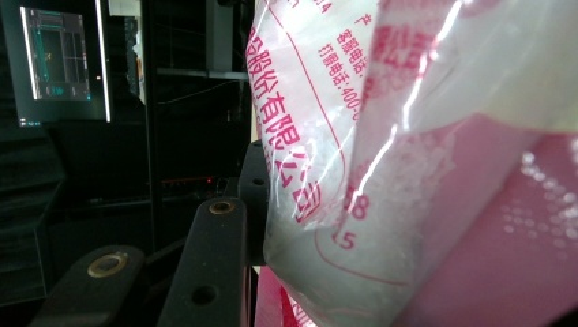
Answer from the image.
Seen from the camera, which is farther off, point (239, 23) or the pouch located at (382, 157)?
point (239, 23)

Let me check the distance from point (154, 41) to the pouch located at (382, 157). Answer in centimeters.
128cm

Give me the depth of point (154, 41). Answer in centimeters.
113cm

